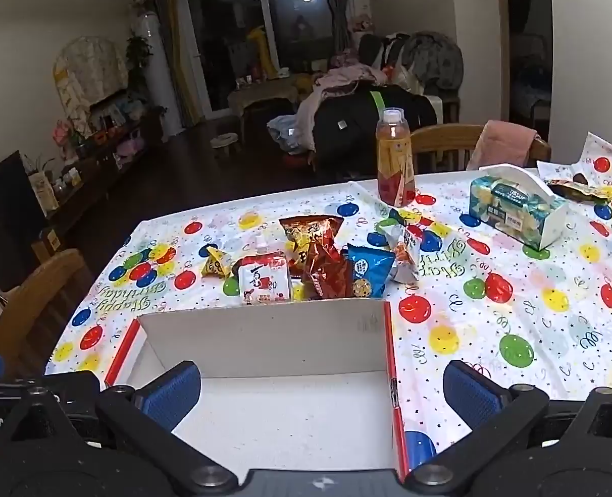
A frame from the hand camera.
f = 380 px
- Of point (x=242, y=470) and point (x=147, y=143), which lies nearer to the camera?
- point (x=242, y=470)
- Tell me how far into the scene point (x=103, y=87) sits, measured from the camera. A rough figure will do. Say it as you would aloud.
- three hundred thirty-four centimetres
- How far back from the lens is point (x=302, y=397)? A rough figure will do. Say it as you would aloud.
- forty centimetres
